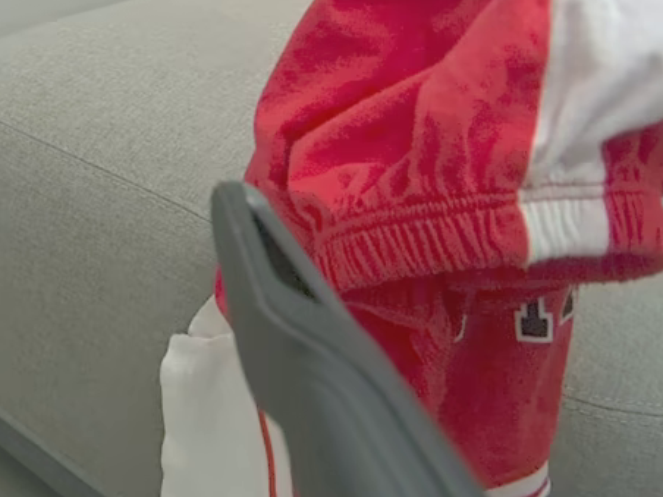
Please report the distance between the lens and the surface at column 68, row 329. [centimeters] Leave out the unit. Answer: 43.4
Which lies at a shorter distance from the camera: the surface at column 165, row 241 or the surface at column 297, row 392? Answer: surface at column 297, row 392
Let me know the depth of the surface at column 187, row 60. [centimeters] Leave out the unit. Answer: 51.6
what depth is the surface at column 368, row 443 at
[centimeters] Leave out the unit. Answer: 7.1
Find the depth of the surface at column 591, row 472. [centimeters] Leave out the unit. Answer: 38.2
